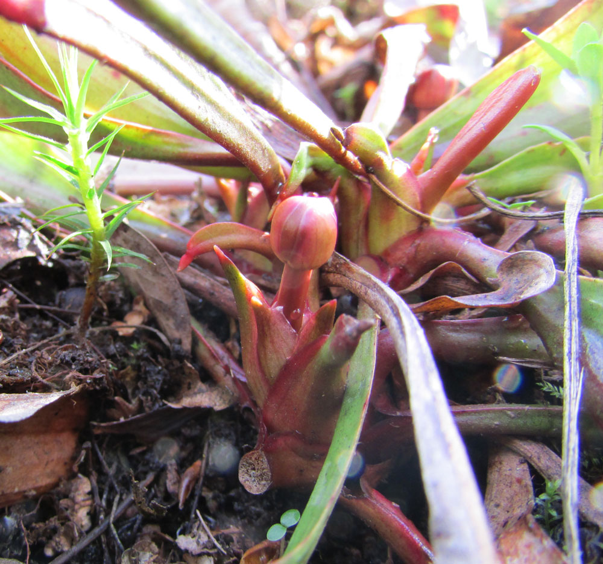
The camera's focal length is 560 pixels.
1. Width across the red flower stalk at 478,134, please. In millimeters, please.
5 millimeters
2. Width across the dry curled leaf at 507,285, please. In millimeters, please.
7 millimeters
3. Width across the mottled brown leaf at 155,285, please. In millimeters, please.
8 millimeters
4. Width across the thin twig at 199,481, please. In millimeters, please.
1 millimeter
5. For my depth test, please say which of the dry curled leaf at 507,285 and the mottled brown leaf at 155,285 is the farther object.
the mottled brown leaf
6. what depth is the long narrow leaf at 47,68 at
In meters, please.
0.084 meters
